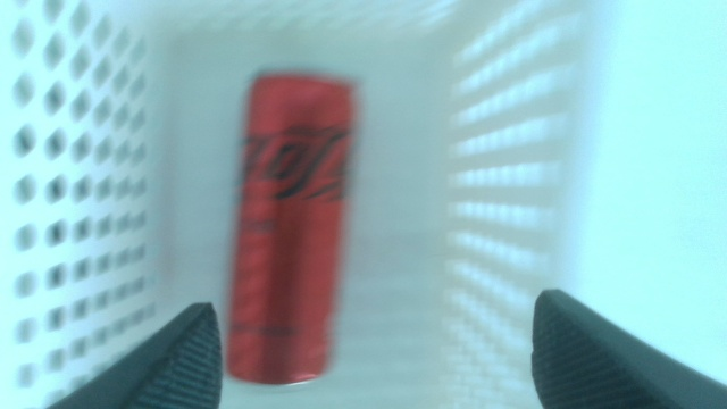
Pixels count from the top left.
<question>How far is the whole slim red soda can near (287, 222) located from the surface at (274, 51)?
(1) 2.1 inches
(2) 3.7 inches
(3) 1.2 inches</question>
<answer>2</answer>
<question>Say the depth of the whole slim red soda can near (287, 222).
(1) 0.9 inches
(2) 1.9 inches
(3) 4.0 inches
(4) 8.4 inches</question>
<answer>4</answer>
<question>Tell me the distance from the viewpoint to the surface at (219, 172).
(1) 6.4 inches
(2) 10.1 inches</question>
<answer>2</answer>
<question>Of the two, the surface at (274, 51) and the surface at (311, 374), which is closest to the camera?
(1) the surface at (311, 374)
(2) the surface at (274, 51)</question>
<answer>1</answer>
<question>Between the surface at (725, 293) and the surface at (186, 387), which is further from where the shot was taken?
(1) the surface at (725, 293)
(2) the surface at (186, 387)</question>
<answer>1</answer>
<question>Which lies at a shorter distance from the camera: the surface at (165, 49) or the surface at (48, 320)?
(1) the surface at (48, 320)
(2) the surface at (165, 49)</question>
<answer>1</answer>
